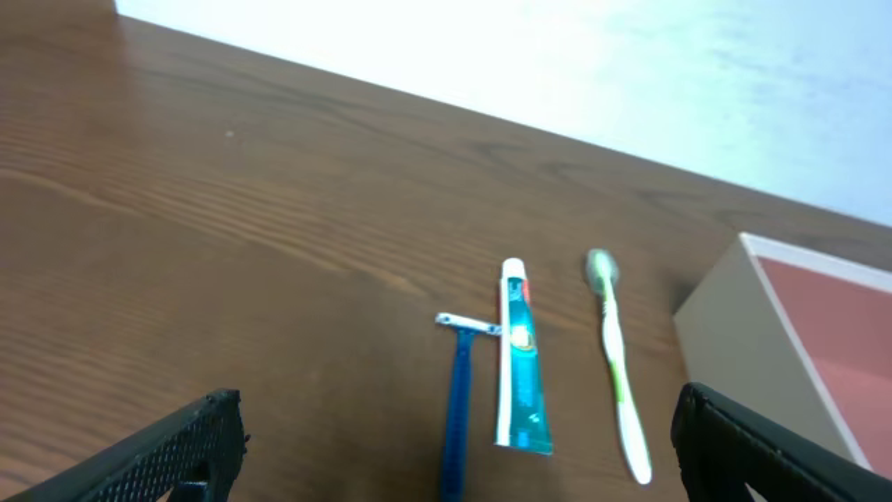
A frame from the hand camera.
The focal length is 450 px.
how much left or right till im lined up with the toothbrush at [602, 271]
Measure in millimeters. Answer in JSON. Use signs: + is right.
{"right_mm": 124}
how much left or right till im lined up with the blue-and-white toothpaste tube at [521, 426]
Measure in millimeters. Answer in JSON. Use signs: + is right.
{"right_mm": 42}
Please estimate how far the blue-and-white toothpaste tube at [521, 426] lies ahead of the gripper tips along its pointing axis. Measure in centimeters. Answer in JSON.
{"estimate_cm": 11.8}
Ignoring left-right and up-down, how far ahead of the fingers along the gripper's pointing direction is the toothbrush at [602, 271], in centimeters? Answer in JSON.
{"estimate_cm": 25.1}
